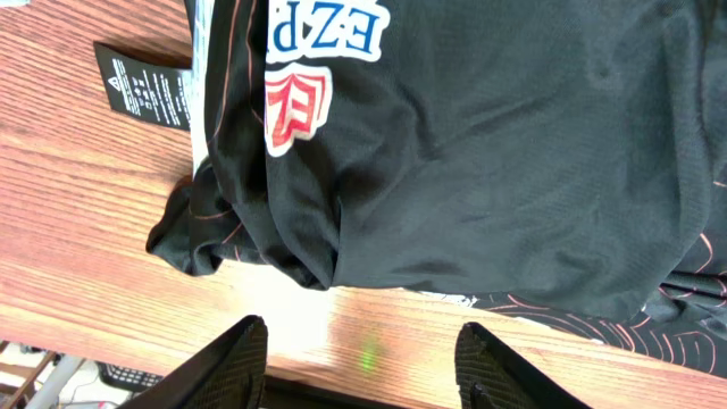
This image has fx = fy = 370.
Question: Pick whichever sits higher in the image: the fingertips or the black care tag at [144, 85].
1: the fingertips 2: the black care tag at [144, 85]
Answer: 2

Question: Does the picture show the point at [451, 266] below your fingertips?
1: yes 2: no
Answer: 2

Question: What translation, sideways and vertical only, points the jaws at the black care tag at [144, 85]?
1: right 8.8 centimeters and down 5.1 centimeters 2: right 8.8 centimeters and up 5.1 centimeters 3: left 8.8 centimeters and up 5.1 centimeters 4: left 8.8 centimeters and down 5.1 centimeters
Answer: 3

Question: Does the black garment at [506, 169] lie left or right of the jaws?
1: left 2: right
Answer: 2

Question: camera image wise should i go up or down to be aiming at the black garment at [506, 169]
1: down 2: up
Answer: 2

